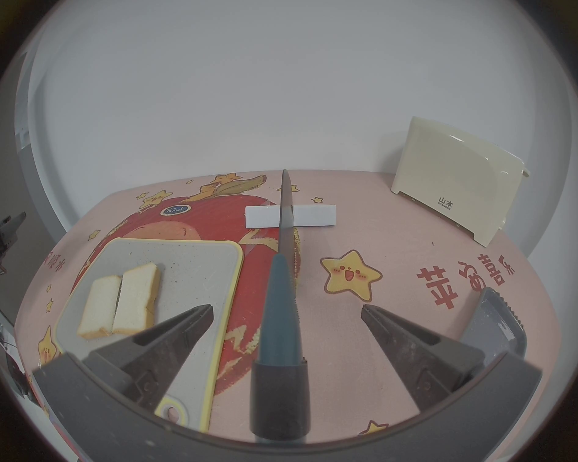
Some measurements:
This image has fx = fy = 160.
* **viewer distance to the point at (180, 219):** 0.23 meters
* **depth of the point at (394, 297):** 0.13 meters
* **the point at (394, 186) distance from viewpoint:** 0.29 meters
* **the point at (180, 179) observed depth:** 0.39 meters
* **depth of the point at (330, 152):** 0.36 meters
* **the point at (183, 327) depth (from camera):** 0.06 meters
